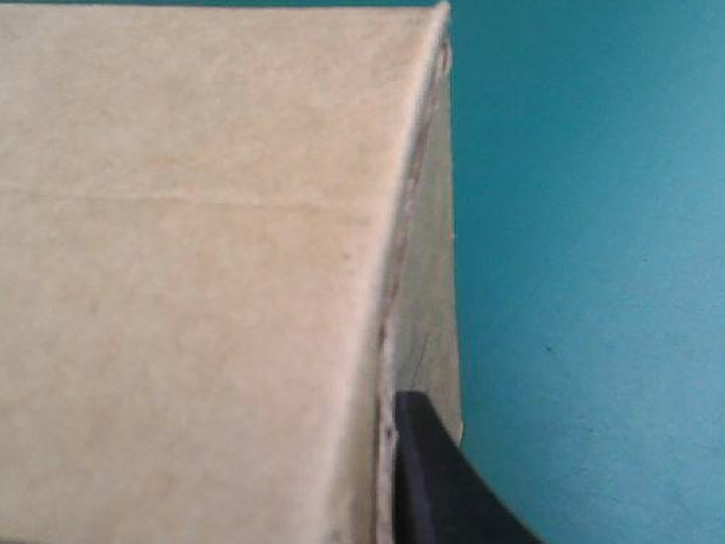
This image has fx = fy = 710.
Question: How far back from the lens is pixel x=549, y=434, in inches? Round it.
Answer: 10 in

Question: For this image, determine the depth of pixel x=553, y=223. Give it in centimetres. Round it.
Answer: 29 cm

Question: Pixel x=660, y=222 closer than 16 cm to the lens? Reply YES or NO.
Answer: NO

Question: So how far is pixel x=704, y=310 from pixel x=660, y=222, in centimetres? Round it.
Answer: 4 cm

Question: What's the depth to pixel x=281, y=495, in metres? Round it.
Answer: 0.08 m

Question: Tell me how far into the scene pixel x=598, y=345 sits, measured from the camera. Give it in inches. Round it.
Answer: 10 in

